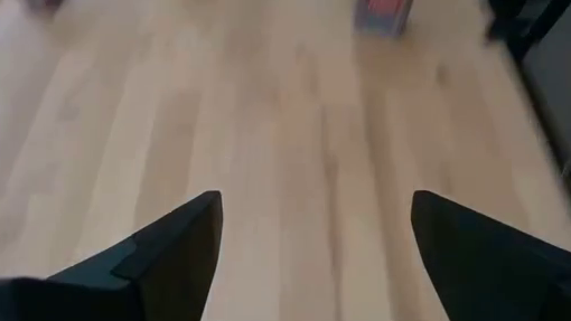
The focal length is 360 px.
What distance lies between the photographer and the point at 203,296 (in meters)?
0.09

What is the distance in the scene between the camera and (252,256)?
1.079 ft

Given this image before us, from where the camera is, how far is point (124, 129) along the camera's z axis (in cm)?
39.8

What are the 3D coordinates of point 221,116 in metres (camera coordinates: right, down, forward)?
(-0.072, -0.049, 0.405)

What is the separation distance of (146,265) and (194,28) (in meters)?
0.47

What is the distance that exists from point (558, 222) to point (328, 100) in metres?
0.25

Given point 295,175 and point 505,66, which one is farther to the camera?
point 505,66

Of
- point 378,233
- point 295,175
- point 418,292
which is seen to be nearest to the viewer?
point 418,292

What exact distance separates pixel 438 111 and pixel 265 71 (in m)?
0.20

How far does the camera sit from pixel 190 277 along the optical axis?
82 mm

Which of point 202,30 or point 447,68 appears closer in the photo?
point 447,68

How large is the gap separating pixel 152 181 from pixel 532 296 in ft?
1.15

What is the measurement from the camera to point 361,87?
423mm

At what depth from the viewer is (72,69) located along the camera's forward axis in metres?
0.44

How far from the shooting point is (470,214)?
8.8 centimetres

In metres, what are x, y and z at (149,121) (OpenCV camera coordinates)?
(-0.153, -0.044, 0.403)

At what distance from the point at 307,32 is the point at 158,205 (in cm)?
28.4

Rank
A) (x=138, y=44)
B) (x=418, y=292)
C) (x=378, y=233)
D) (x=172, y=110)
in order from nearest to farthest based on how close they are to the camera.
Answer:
(x=418, y=292) → (x=378, y=233) → (x=172, y=110) → (x=138, y=44)

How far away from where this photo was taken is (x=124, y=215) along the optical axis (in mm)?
349

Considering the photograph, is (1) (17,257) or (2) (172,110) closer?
(1) (17,257)

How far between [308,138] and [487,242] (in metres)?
0.32

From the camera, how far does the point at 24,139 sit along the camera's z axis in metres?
0.39

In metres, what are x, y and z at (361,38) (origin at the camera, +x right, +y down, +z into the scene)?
(0.097, -0.157, 0.463)
